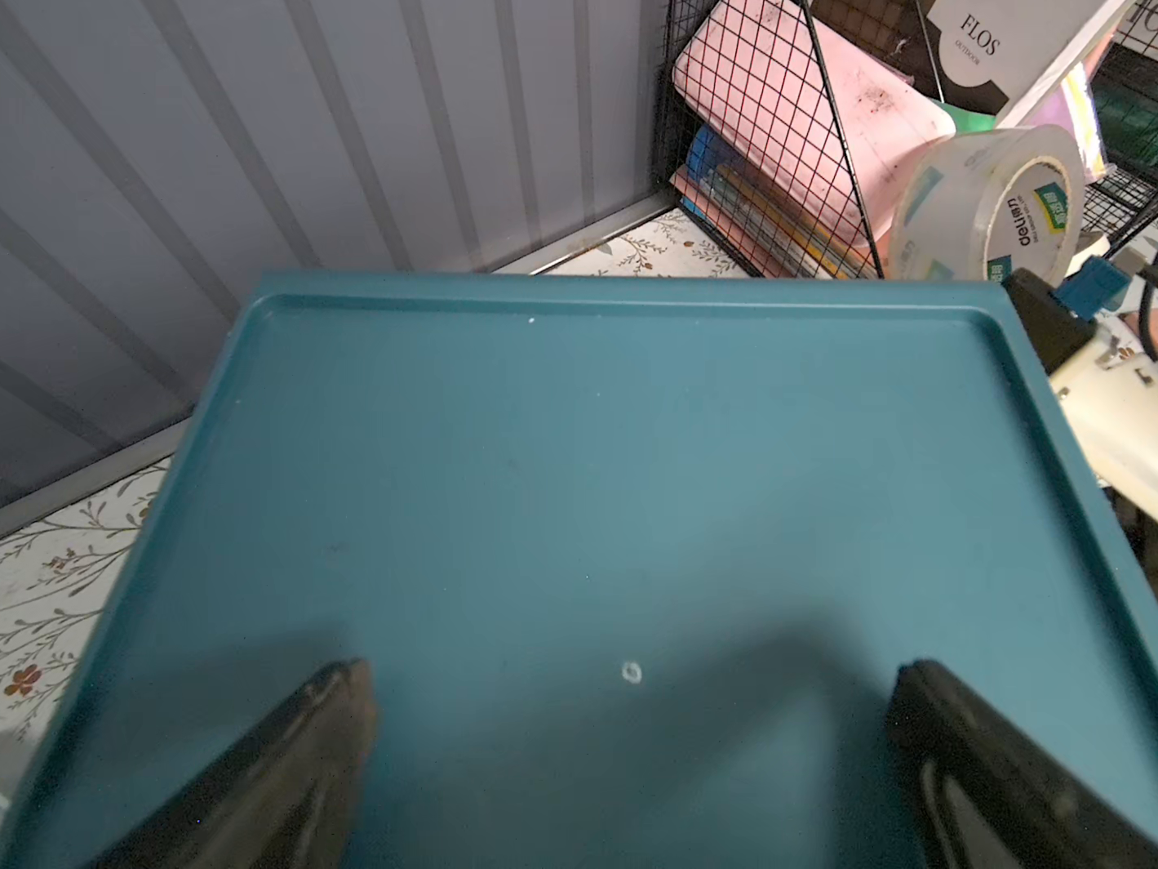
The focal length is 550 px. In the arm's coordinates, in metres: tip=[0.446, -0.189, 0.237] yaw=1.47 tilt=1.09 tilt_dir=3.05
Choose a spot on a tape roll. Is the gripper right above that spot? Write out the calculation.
Tape roll: pixel (987, 217)
Going straight down, the gripper lands at: (625, 692)
Offset right in the picture ≈ 0.191 m
Offset up in the picture ≈ 0.217 m
Picture right, in the arm's axes = (cos(yaw), sin(yaw)) = (cos(1.47), sin(1.47)) = (0.101, 0.995)
Picture up, in the arm's axes = (-sin(yaw), cos(yaw)) = (-0.995, 0.101)
Move = offset right × picture right + offset up × picture up = 0.191 × (0.101, 0.995) + 0.217 × (-0.995, 0.101) = (-0.197, 0.212) m
Goal = tip + move = (0.446, -0.189) + (-0.197, 0.212) = (0.249, 0.023) m
Distance to move = √((-0.197)² + 0.212²) = 0.289 m
Lined up (within 0.02 m)? 0.289 ≥ 0.02, so no
